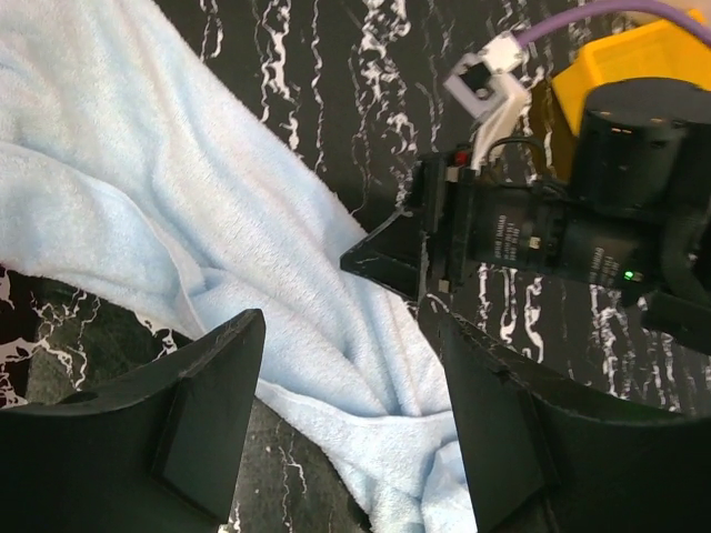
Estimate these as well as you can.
Operator: Is the gap between the fingertips and the blue towel near (151, 197) smaller than 0.5 m?
Robot: yes
